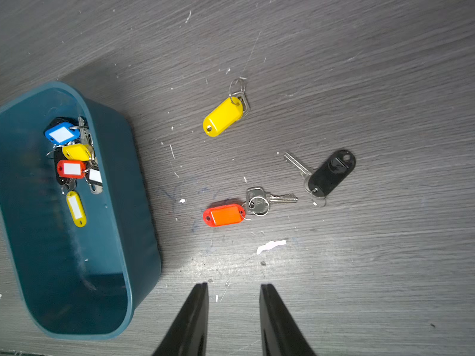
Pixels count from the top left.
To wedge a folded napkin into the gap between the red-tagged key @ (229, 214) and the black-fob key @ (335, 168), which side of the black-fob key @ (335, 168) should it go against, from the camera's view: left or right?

left

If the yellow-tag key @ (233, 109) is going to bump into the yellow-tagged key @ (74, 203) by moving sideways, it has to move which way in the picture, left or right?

left

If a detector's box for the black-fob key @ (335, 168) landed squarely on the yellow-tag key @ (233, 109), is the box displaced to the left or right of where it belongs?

left

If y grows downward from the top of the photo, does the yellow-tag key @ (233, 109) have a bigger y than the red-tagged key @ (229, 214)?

no

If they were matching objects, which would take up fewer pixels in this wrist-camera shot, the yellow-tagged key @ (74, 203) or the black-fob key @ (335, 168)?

the yellow-tagged key

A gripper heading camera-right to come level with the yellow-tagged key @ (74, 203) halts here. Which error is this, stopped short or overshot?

overshot

